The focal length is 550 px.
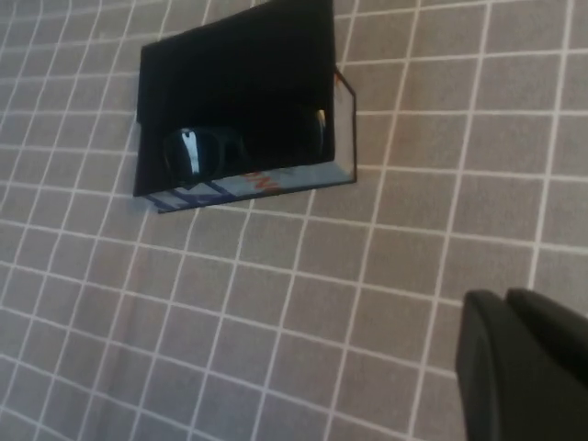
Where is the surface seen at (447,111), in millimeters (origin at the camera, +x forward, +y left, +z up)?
(357, -104, 74)

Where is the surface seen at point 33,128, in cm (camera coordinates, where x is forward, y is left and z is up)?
(55.3, 25.0, 9.8)

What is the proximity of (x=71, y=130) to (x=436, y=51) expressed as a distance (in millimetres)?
341

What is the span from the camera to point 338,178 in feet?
1.21

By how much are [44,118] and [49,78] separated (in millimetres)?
46

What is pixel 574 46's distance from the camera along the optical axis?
33.2 cm

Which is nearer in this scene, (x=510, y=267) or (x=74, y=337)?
(x=510, y=267)

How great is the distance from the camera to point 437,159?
1.152 feet

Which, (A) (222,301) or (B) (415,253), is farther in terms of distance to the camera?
(A) (222,301)

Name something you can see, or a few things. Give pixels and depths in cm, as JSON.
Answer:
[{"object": "case", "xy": [247, 183], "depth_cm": 38.8}]

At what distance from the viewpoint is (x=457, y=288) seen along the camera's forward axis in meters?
0.32

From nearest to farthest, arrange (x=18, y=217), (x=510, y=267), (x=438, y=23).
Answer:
(x=510, y=267) → (x=438, y=23) → (x=18, y=217)

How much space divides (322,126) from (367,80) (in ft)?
0.20

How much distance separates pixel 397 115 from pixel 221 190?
13.4cm

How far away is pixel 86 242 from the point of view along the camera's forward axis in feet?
1.55

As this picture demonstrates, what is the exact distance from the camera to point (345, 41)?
410mm

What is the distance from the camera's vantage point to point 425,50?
37.7cm

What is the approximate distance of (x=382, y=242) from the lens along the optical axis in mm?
352
